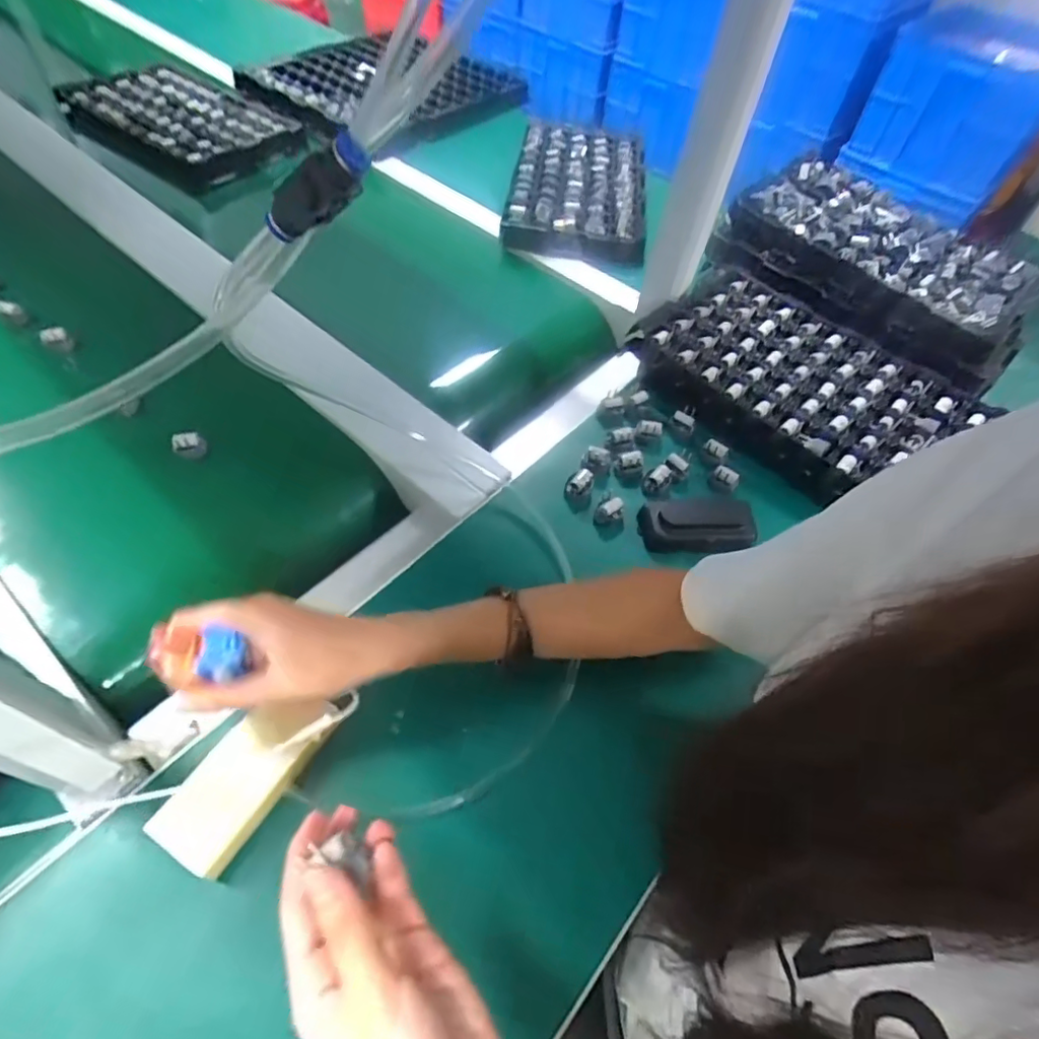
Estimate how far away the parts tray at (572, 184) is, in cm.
89.8
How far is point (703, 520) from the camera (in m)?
0.540
